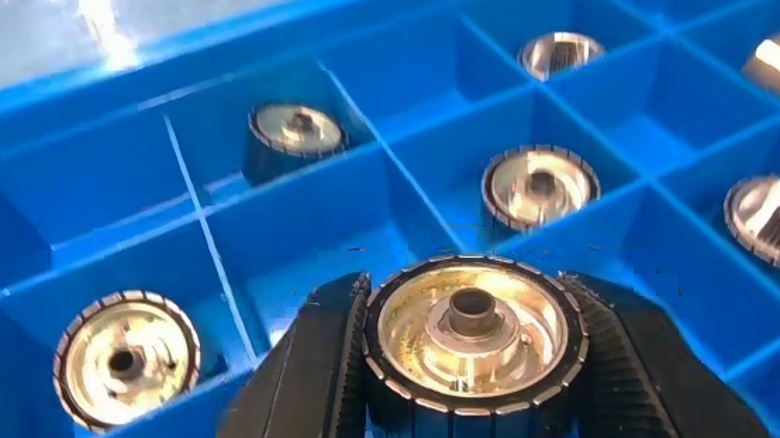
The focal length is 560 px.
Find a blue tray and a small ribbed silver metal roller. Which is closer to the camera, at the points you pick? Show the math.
Blue tray: at (47, 192), depth ≈ 17.0 cm
Small ribbed silver metal roller: at (475, 340), depth ≈ 8.0 cm
Depths: 8.0 < 17.0
Closer to the camera: small ribbed silver metal roller
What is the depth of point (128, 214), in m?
0.19
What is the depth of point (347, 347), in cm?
7.3
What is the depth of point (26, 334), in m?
0.15
